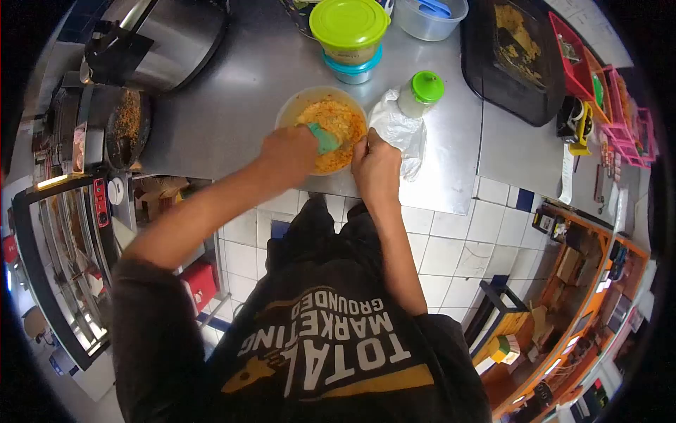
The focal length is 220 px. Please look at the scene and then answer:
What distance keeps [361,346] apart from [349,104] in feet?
1.392

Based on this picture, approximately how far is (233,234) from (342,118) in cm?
125.6

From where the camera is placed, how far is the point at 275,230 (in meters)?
1.445

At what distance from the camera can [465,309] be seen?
4.359 feet

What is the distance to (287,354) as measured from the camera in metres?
0.201

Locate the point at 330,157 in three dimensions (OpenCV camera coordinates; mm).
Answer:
(-4, -115, 462)

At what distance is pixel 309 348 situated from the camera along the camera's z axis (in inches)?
7.96

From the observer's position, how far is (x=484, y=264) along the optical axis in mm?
1257

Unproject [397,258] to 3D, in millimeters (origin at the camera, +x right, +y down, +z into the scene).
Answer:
(102, 75, 325)

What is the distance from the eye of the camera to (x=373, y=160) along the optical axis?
0.304m

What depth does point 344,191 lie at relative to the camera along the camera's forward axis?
511 millimetres

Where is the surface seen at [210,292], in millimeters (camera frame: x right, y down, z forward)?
(-889, 597, 1327)

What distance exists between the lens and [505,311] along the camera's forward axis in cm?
97.8

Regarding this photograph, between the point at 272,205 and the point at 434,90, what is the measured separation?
1203 millimetres

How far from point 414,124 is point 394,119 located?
4.8cm

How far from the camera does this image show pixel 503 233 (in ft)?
3.884

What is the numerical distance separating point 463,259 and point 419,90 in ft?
4.443

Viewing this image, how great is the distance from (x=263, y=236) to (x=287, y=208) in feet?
0.867
